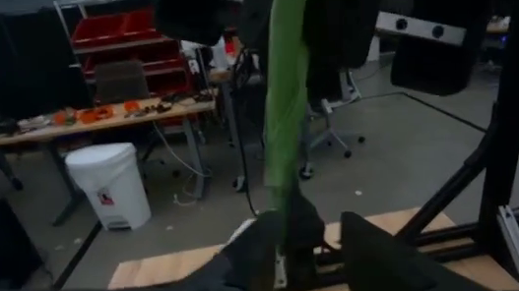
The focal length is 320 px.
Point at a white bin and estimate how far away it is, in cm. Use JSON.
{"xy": [100, 164], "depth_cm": 212.7}
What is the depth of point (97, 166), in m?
2.125
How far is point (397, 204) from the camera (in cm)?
227.5
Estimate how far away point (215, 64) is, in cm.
235.7
